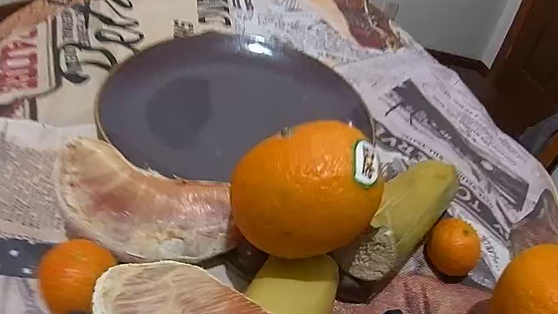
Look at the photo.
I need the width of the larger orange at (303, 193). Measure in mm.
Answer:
57
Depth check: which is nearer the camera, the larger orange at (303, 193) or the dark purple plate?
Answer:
larger orange
